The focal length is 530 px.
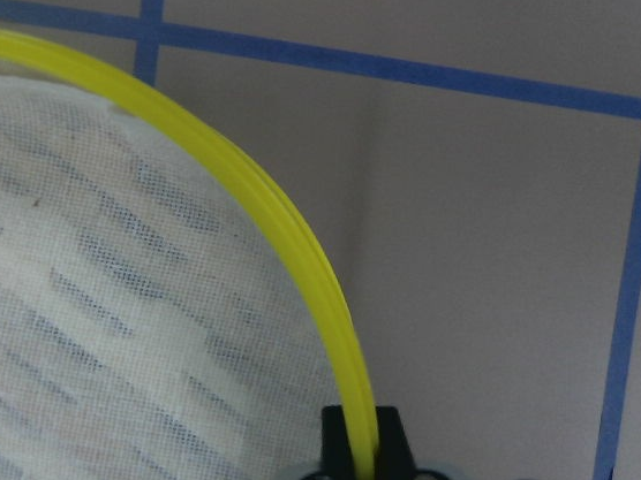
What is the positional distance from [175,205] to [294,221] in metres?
0.05

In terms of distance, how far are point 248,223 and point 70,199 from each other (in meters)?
0.06

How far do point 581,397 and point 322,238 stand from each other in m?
0.14

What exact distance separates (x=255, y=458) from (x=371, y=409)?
62 millimetres

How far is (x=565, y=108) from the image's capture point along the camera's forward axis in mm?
245

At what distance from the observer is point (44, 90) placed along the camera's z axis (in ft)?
0.52

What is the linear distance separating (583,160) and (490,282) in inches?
2.80

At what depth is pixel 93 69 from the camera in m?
0.12

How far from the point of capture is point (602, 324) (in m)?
0.25

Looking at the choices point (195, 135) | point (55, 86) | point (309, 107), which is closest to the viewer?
point (195, 135)

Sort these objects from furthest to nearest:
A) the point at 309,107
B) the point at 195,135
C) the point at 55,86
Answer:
1. the point at 309,107
2. the point at 55,86
3. the point at 195,135

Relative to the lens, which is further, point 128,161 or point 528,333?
point 528,333

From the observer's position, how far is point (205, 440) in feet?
0.57

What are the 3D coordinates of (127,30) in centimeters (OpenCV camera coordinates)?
(-8.6, -9.4, 23.8)

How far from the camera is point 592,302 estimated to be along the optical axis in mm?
249

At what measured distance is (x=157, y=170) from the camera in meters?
0.16

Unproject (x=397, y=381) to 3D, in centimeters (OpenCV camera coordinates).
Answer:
(3.6, 6.6, 24.8)

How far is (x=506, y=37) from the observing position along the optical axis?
243 mm

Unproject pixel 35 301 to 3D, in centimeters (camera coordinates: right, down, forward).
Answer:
(-9.3, 2.0, 17.4)

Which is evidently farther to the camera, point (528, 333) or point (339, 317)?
point (528, 333)

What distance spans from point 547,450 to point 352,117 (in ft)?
0.60

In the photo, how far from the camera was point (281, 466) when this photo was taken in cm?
16.8
